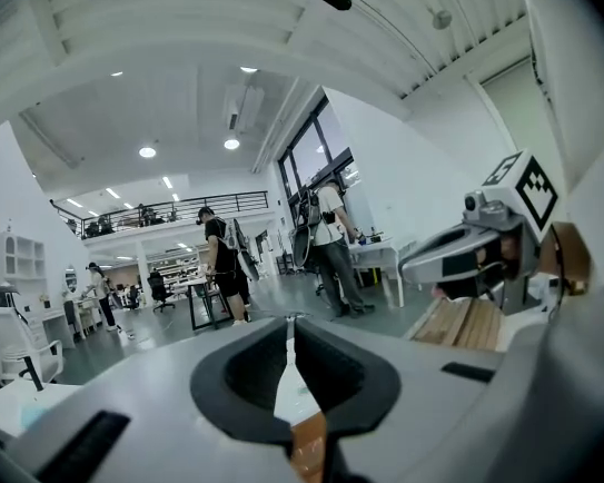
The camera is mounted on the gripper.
The point at x=255, y=163 is at a depth of 6.99m.
The point at x=158, y=119 is at a depth of 3.51m.
The point at x=357, y=266 is at a depth of 2.75m.
The point at x=385, y=293 is at a depth of 2.37m.
The point at x=172, y=124 is at a depth of 3.97m.
The point at x=209, y=138 is at a depth of 5.28m.
